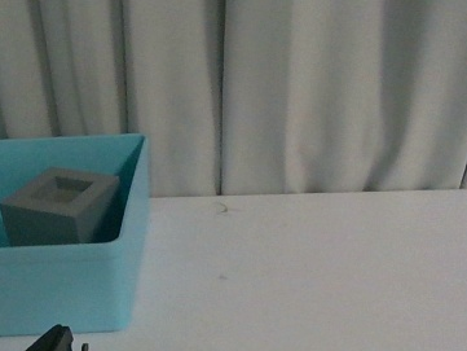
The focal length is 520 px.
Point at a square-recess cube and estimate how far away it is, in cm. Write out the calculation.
Pixel: (64, 206)
Edge pixels: (0, 206), (110, 206)
Size in the image = 110 − 0 = 110 px
Physical size ≈ 10.8 cm
Distance from the camera = focal length × physical size / size in the image = 520 × 10.8 / 110 = 51.1 cm
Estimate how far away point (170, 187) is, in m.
0.69
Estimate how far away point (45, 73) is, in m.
0.60
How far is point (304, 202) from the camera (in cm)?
67.1
